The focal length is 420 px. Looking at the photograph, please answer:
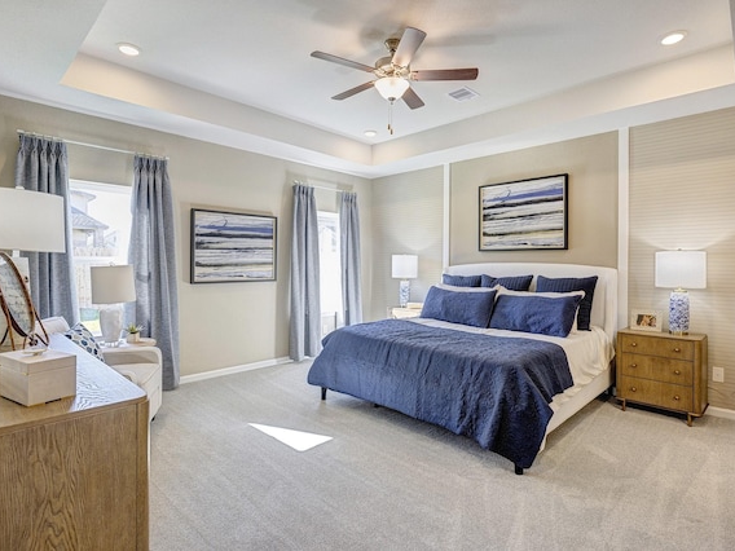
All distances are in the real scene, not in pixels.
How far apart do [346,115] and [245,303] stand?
236cm

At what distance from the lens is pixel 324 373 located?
3.80m

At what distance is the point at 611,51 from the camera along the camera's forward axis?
10.1ft

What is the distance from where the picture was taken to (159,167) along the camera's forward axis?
4.07m

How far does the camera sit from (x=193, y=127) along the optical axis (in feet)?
13.3

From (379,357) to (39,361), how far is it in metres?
2.47

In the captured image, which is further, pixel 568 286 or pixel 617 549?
pixel 568 286

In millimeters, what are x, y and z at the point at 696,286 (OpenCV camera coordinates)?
(2596, 87, 3341)

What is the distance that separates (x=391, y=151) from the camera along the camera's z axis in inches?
211

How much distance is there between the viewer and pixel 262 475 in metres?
2.53

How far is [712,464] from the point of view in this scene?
8.77 ft

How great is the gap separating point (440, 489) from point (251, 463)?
118 centimetres

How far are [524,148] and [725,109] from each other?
169 cm

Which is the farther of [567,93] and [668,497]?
[567,93]

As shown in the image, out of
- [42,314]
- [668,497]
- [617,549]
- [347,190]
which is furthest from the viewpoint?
[347,190]

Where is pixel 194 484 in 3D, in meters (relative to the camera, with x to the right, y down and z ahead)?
(-0.99, 1.20, 2.42)

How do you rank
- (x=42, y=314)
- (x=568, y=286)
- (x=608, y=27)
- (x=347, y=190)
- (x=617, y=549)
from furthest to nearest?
1. (x=347, y=190)
2. (x=568, y=286)
3. (x=42, y=314)
4. (x=608, y=27)
5. (x=617, y=549)

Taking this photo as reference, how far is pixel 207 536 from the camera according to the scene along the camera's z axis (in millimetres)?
1982

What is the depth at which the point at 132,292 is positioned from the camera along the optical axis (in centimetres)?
347

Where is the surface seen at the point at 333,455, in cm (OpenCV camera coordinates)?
(-23, 119, 279)

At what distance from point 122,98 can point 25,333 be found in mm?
2470

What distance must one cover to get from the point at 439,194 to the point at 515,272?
1.51 m
